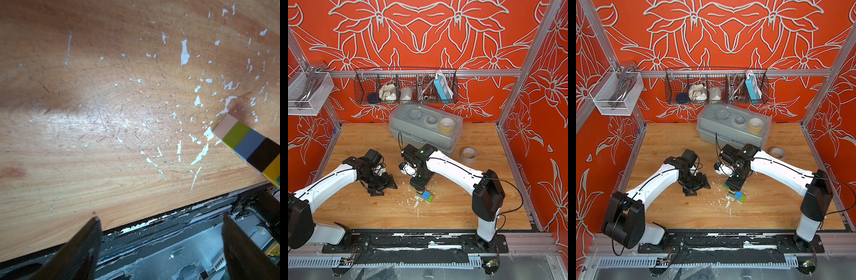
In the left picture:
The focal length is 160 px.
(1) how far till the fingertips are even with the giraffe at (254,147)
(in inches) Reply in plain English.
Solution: In the gripper's forward direction, the gap from the tips to the giraffe at (254,147) measures 3.3 inches.
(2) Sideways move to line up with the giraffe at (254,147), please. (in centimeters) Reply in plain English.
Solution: The lateral offset of the giraffe at (254,147) from the gripper fingertips is 10.4 centimeters to the right.
